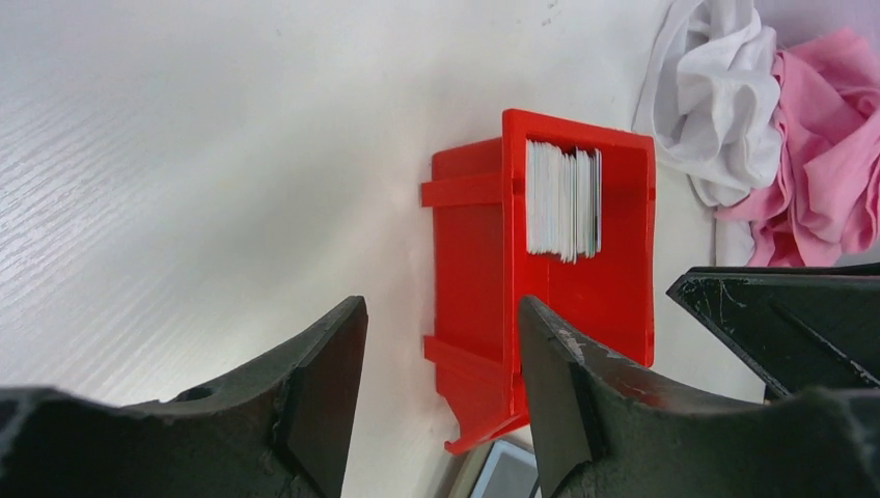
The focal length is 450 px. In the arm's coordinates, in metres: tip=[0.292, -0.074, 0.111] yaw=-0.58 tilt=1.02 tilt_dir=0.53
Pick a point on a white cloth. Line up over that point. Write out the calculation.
White cloth: at (710, 90)
Going straight down, the gripper lands at: (326, 285)
Offset right in the image ≈ 0.287 m
Offset up in the image ≈ 0.140 m
Image right, in the arm's axes = (cos(yaw), sin(yaw)) = (cos(-0.58), sin(-0.58)) = (0.836, -0.548)
Image up, in the arm's axes = (-sin(yaw), cos(yaw)) = (0.548, 0.836)
Move = offset right × image right + offset up × image up = 0.287 × (0.836, -0.548) + 0.140 × (0.548, 0.836) = (0.317, -0.040) m
Target = tip + move = (0.292, -0.074) + (0.317, -0.040) = (0.609, -0.114) m
Length of the move = √(0.317² + (-0.040)²) = 0.320 m
Lined up already (within 0.02 m)? 0.320 ≥ 0.02, so no
